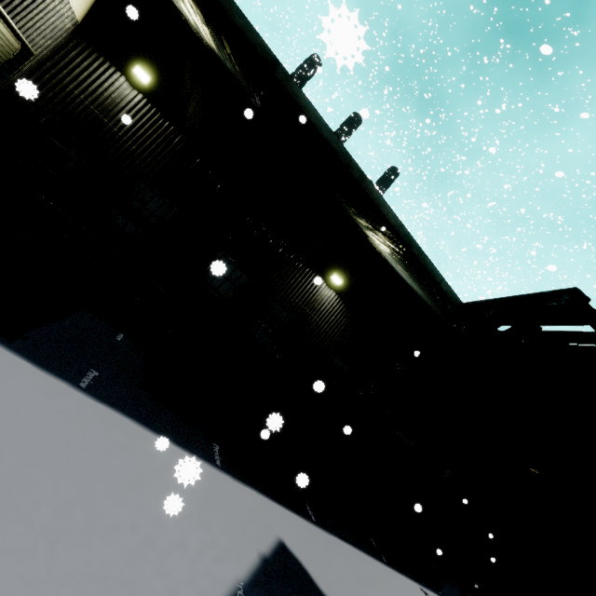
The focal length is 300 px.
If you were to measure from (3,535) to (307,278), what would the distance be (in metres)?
10.4

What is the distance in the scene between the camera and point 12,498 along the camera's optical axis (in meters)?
2.42

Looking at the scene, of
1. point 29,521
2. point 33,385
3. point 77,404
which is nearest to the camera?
point 29,521

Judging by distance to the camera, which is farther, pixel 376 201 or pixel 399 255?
pixel 399 255

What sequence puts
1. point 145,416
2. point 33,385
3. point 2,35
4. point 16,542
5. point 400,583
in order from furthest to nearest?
point 2,35, point 400,583, point 145,416, point 33,385, point 16,542

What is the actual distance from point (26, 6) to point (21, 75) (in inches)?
74.2

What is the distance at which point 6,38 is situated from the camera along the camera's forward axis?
23.8ft

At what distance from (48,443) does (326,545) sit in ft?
16.7

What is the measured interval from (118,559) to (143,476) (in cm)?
112

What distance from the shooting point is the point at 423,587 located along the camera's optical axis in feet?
24.3

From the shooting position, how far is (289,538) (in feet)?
16.0

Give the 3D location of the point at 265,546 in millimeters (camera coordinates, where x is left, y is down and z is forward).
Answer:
(460, 3556, 4270)

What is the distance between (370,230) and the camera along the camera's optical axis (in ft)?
29.8

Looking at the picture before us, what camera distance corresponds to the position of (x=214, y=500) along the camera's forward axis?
169 inches

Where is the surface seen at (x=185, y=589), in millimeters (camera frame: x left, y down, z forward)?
(1066, 2764, 2830)

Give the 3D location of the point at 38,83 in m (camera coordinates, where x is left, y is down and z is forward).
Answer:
(7.18, -5.94, 8.25)

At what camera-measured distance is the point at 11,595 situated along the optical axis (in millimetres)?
1940

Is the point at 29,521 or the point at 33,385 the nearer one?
the point at 29,521

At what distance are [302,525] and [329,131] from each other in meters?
7.08

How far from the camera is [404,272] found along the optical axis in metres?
9.73

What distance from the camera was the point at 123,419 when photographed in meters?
4.34

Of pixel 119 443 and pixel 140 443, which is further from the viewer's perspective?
pixel 140 443

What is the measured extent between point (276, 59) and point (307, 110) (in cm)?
83
